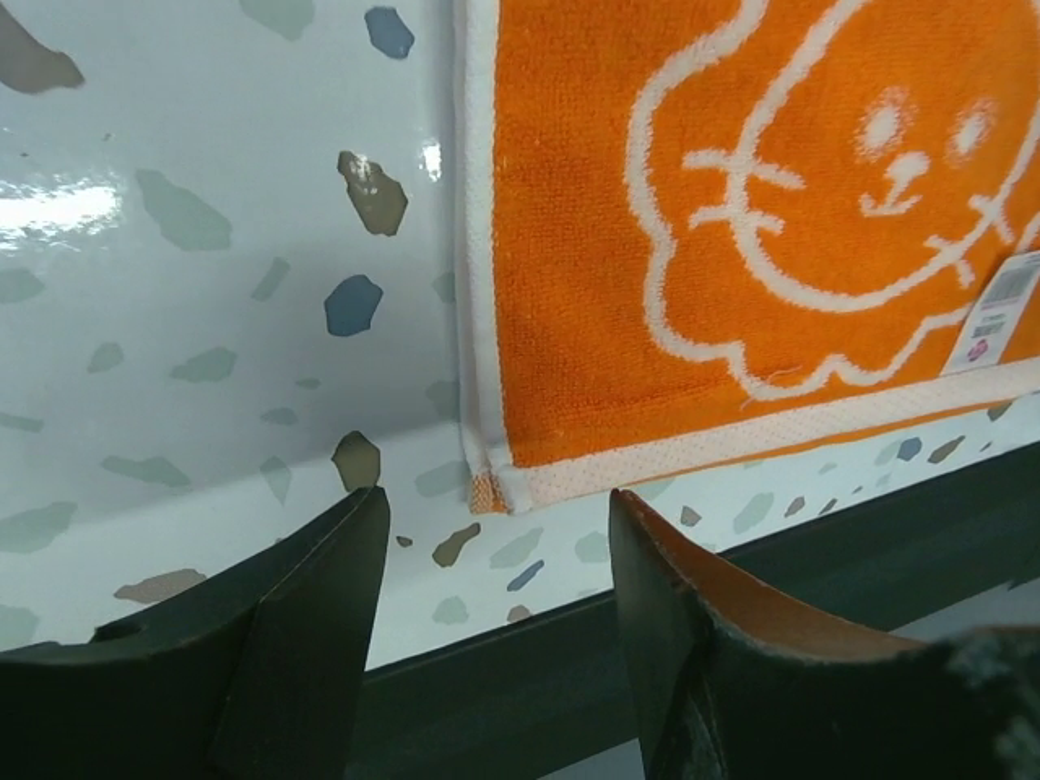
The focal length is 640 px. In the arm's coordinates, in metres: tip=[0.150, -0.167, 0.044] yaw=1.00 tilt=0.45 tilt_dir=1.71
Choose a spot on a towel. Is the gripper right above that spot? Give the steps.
Towel: at (741, 215)
Spot straight below the gripper: (459, 426)
Gap right in the picture ≈ 0.076 m
Gap up in the picture ≈ 0.054 m
Picture right, in the arm's axes = (cos(yaw), sin(yaw)) = (cos(1.00), sin(1.00)) = (0.540, 0.841)
Picture up, in the arm's axes = (-sin(yaw), cos(yaw)) = (-0.841, 0.540)
Move = gap right * picture right + gap up * picture up = 0.076 * (0.540, 0.841) + 0.054 * (-0.841, 0.540) = (-0.004, 0.093) m
Goal = tip + move = (0.150, -0.167) + (-0.004, 0.093) = (0.146, -0.074) m
Length of the move = sqrt((-0.004)^2 + 0.093^2) = 0.093 m
Lined up (within 0.02 m)? 0.093 >= 0.02, so no
